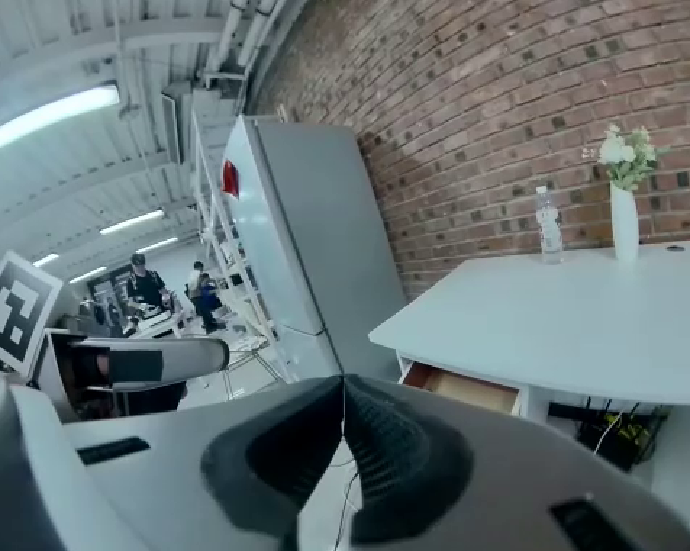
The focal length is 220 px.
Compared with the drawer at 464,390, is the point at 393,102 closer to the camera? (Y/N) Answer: N
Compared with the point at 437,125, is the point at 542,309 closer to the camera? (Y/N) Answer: Y
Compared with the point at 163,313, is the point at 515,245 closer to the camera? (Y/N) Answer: Y
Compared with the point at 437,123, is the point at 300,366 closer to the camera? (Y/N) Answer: N
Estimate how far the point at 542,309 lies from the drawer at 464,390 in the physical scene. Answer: 271 mm
